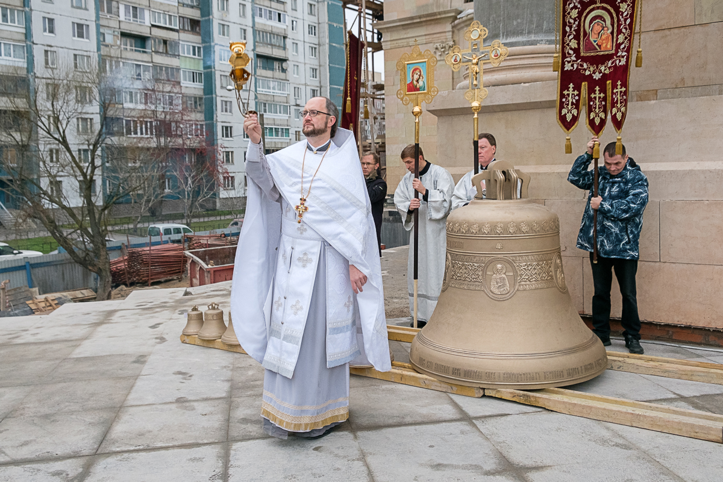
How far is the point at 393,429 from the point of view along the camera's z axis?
3512mm

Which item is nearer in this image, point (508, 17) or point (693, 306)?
point (693, 306)

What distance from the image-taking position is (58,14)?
29.0 m

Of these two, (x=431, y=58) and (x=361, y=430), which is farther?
(x=431, y=58)

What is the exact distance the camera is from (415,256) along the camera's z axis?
5.48 metres

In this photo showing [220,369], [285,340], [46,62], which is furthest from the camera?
[46,62]

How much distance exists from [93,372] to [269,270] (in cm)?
199

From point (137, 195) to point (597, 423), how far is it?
94.0 ft

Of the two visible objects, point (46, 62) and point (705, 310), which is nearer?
point (705, 310)

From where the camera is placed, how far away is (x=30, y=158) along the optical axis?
2297 centimetres

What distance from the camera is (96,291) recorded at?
2270cm

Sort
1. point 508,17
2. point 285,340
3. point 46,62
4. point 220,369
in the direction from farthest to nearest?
point 46,62
point 508,17
point 220,369
point 285,340

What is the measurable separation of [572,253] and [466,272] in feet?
5.71

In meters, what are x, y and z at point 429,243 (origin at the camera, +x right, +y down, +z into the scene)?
(0.63, 0.03, 5.93)

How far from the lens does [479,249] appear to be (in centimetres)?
408

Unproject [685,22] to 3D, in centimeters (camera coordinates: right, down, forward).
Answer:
(274, -185, 541)

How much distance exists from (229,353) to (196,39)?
34296 mm

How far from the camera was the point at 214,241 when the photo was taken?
910 inches

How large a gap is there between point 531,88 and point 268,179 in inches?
121

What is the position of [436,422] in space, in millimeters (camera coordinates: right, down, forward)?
(421, 1016, 3596)

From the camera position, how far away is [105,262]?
22219mm

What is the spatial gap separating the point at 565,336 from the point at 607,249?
3.75 feet

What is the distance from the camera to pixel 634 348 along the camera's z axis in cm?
478
